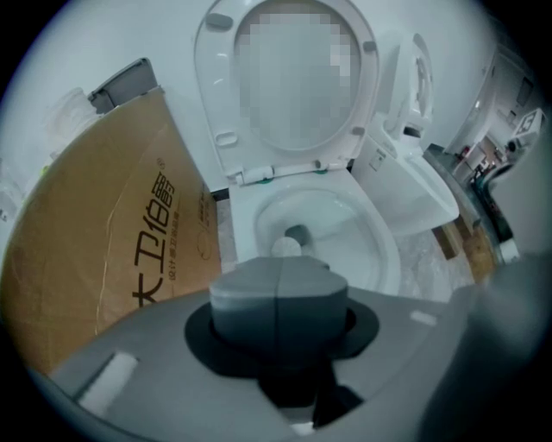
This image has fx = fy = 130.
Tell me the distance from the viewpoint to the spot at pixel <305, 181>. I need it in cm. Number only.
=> 34
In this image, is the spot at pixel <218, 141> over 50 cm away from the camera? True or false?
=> false
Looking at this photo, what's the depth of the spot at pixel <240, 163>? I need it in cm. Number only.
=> 27
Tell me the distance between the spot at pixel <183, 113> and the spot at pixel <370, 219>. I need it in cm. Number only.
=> 70
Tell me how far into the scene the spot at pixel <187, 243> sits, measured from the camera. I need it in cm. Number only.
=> 36
